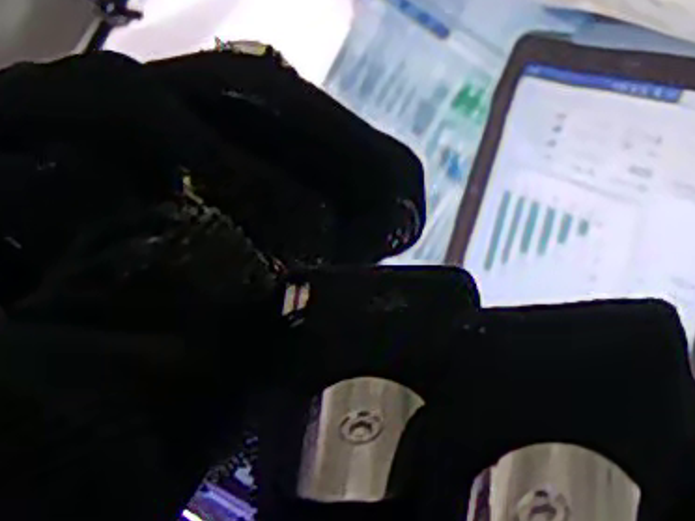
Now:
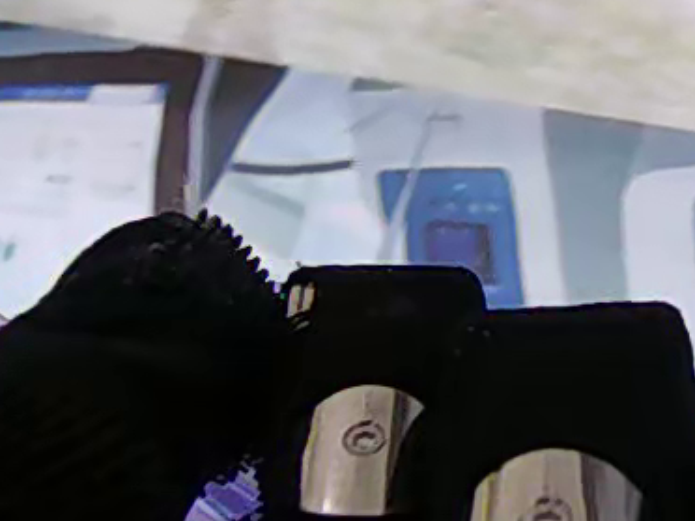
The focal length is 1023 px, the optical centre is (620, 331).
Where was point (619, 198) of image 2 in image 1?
out of view
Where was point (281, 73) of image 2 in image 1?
out of view
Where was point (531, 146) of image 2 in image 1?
out of view
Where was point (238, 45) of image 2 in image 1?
out of view
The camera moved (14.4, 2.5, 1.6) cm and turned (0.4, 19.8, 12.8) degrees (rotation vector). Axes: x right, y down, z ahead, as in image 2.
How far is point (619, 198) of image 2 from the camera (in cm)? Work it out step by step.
Match in image 1: out of view, so can't triangulate
Depth ≈ 63.0 cm
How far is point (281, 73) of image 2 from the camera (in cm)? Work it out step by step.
Match in image 1: out of view, so can't triangulate
Depth ≈ 77.2 cm
